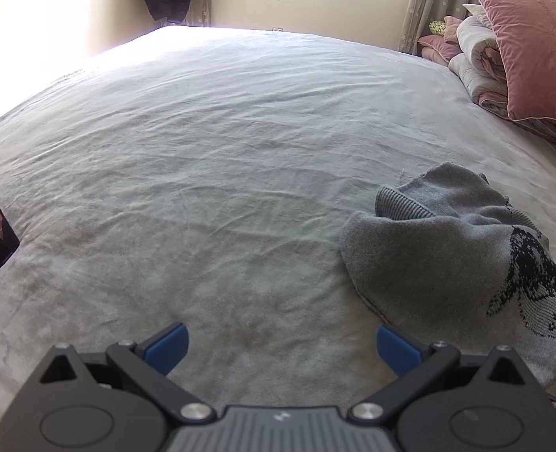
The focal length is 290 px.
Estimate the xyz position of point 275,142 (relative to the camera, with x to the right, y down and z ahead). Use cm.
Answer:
(-0.3, -11.4, 39.1)

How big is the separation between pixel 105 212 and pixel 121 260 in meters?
0.077

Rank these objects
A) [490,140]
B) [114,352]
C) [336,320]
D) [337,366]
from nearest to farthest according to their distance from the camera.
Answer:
[114,352], [337,366], [336,320], [490,140]

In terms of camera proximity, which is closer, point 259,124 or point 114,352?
point 114,352

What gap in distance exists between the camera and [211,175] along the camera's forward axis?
0.328m

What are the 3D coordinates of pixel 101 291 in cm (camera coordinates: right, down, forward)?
(-15.1, 5.2, 21.3)

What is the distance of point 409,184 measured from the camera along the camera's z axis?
1.027ft

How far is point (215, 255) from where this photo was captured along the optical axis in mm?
249

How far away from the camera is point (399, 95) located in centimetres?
61.9

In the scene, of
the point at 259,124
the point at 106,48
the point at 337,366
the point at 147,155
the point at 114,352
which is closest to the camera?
the point at 114,352

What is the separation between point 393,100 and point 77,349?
2.251 ft

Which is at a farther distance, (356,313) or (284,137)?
(284,137)

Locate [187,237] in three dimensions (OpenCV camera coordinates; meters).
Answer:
(-0.083, 0.009, 0.261)

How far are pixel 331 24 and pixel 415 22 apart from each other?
2.201 ft

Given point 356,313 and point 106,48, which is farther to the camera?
point 106,48

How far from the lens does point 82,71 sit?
0.779 m

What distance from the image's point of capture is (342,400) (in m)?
0.166

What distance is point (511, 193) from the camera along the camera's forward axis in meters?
0.370

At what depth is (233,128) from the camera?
0.417 metres

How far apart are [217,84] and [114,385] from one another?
0.605m

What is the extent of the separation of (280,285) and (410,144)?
34.0 centimetres

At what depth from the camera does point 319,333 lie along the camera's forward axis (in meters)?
0.202

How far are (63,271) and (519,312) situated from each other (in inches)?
16.59
